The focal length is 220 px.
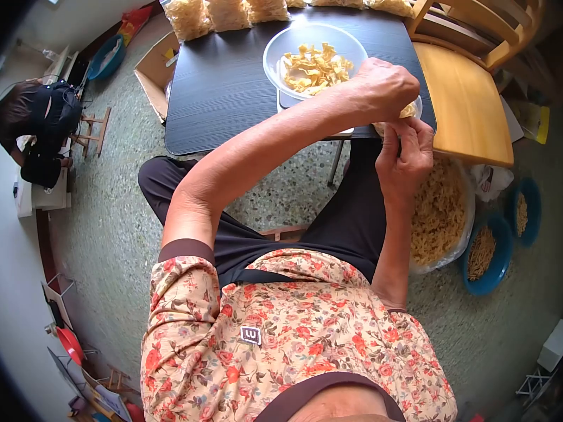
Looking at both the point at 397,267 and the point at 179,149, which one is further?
the point at 179,149

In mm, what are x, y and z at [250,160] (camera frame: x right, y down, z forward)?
(-34, -54, 225)

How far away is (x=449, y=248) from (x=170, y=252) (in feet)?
3.015

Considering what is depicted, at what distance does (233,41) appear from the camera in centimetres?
40.3

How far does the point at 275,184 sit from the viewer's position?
90.4cm

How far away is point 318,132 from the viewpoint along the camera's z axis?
0.210 meters

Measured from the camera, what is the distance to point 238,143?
225 mm

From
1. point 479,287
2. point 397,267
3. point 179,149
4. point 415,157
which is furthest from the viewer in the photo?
point 479,287

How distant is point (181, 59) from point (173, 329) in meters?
0.582

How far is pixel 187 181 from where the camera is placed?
0.801ft

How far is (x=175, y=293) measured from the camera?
0.551 feet

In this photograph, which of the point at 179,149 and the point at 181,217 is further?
the point at 179,149

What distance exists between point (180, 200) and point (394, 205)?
284 mm

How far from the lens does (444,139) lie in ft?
1.373

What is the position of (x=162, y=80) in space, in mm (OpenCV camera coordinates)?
(-602, -630, 804)

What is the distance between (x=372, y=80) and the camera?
0.623ft

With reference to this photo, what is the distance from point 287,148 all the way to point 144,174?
1.311ft

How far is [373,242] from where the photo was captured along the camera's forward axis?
0.403 m

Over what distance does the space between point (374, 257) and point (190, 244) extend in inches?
13.74

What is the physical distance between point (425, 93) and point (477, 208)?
926 mm

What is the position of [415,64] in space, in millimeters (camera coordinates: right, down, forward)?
(310, -352, 351)

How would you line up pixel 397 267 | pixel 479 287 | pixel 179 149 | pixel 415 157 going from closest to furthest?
pixel 415 157 → pixel 397 267 → pixel 179 149 → pixel 479 287
